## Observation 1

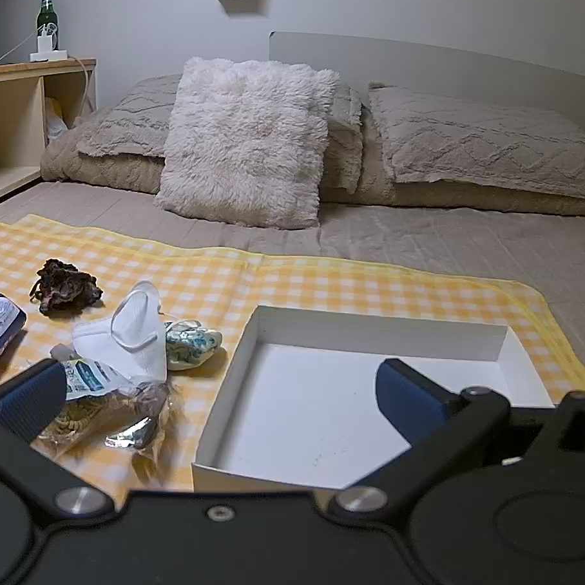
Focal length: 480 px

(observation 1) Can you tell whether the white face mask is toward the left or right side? left
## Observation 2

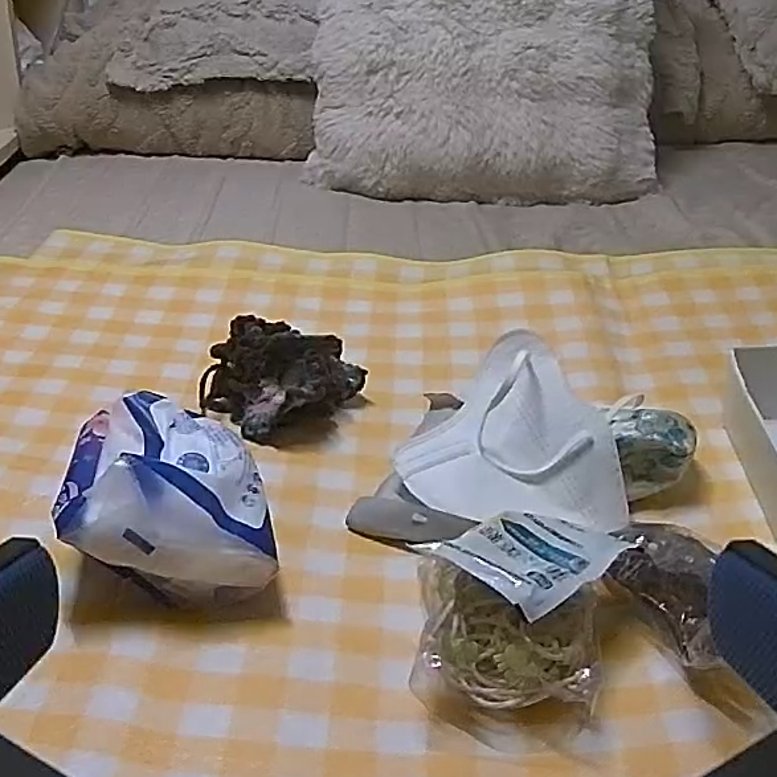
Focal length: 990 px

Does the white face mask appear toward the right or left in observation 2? right
